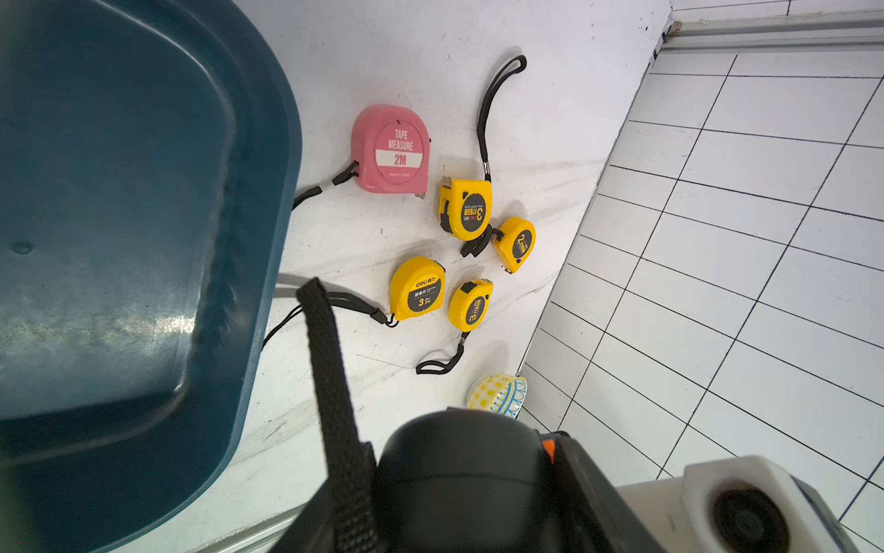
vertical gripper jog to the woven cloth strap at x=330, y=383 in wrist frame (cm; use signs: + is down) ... -3.6
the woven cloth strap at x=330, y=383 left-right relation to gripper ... left
